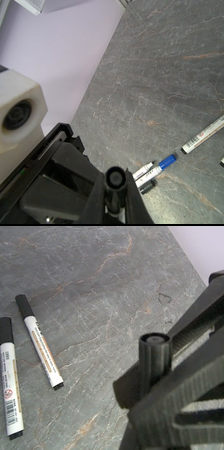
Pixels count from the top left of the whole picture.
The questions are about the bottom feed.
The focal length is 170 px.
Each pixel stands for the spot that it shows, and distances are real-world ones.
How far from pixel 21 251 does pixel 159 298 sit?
285 mm

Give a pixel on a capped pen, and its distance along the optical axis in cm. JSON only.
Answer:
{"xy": [11, 383], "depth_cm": 23.8}

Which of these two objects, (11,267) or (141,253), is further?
(141,253)

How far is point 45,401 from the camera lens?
0.256 m

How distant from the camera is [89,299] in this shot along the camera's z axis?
33.5 cm

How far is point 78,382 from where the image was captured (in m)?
0.277

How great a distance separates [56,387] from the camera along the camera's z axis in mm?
256

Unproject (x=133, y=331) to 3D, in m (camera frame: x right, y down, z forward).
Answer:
(0.045, -0.013, 0.347)

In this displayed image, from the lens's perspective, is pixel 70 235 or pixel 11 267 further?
pixel 70 235

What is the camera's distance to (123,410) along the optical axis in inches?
11.23

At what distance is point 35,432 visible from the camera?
24.2cm

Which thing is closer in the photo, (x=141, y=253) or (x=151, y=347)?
(x=151, y=347)

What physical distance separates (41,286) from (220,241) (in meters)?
0.550

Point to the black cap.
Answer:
(153, 354)

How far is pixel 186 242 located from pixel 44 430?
65.6 cm

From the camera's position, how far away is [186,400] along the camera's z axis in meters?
0.058

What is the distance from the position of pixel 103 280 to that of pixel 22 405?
0.777 ft

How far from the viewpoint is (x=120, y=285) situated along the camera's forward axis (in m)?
0.378

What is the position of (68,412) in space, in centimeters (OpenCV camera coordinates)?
(-5.3, 9.2, 26.0)
